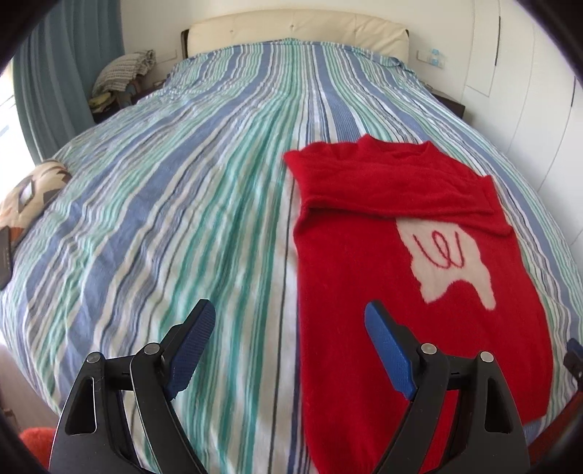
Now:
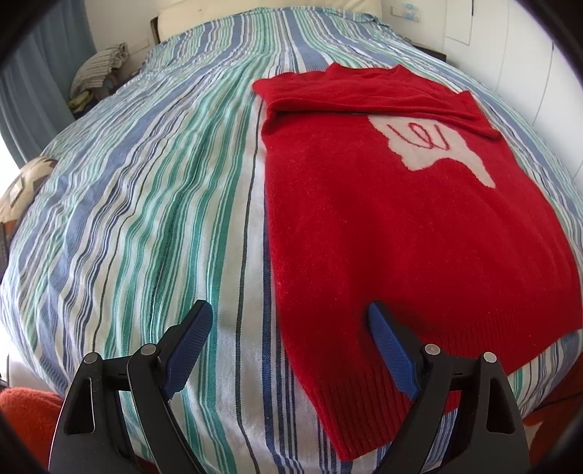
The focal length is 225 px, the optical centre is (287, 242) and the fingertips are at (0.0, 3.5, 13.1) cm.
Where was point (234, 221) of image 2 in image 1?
[268, 340]
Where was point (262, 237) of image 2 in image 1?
[294, 362]
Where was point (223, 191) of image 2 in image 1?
[256, 302]
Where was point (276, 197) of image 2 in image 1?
[308, 329]
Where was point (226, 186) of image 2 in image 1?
[259, 296]
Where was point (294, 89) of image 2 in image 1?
[329, 177]
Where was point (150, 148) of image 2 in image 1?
[175, 214]
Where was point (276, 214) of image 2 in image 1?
[308, 347]
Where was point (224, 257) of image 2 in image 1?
[261, 375]
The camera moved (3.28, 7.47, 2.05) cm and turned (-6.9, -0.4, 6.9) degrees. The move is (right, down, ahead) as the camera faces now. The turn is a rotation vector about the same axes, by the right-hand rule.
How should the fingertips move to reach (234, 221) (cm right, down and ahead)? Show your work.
Match in image 1: (268, 340)
Lens distortion: too large to triangulate
Estimated depth ≈ 15.6 cm
Right of the camera = (x − centre x) × depth / focal length = (234 − 287) × 15.6 / 225 = -3.7 cm
Down from the camera = (y − centre y) × depth / focal length = (221 − 242) × 15.6 / 225 = -1.5 cm
Offset = (right, down, depth) − fingertips = (-3.7, -1.5, 15.6) − (0.0, 3.5, 13.1) = (-3.7, -5.0, 2.5) cm
If I closed now, would that point be between the fingertips? no
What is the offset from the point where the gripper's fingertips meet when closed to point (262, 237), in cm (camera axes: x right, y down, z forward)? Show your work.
Match in image 1: (294, 362)
Lens distortion: too large to triangulate
Estimated depth ≈ 14.6 cm
Right of the camera = (x − centre x) × depth / focal length = (262 − 287) × 14.6 / 225 = -1.6 cm
Down from the camera = (y − centre y) × depth / focal length = (237 − 242) × 14.6 / 225 = -0.3 cm
Offset = (right, down, depth) − fingertips = (-1.6, -0.3, 14.6) − (0.0, 3.5, 13.1) = (-1.6, -3.8, 1.5) cm
If I closed now, would that point be between the fingertips? no
